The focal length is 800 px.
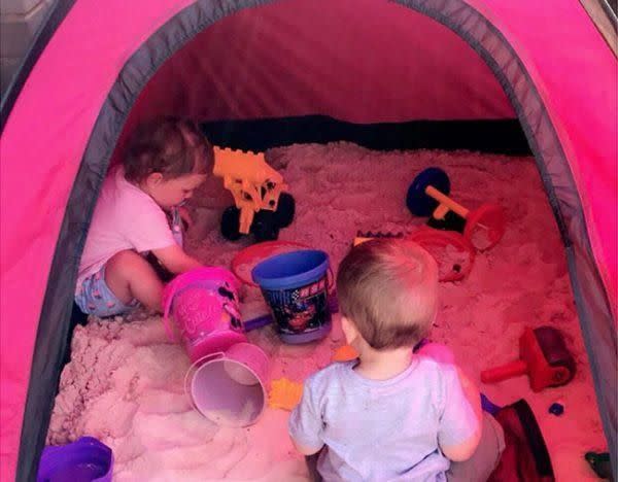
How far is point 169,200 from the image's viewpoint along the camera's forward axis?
67.4 inches

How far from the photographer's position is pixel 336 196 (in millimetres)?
2068

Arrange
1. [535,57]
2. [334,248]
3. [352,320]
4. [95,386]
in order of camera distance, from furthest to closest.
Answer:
[334,248]
[95,386]
[535,57]
[352,320]

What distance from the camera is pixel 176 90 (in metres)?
2.16

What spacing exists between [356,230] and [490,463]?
2.63 feet

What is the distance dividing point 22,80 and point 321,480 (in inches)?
31.0

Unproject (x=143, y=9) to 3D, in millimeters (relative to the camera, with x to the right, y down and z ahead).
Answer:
(-262, -366, 1264)

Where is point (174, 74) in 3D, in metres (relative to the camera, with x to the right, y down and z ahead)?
(-0.36, -0.45, 2.14)

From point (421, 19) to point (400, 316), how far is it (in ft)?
3.97

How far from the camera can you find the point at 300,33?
210 cm

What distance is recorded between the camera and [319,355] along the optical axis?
5.34 feet

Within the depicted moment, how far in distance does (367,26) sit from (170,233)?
0.78 meters

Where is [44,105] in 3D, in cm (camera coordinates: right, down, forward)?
(-40, -21, 121)

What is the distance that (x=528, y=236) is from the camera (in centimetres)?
190

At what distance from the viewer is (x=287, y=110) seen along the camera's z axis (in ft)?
7.34

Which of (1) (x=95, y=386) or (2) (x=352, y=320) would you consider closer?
(2) (x=352, y=320)

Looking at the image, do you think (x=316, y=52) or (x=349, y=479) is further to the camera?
(x=316, y=52)

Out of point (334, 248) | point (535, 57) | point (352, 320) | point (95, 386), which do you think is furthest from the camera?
point (334, 248)

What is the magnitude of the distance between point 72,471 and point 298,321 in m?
0.50

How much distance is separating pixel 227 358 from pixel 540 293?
73 centimetres

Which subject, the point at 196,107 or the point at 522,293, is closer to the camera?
the point at 522,293

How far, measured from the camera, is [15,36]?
230 cm

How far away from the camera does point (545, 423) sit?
1.45 meters
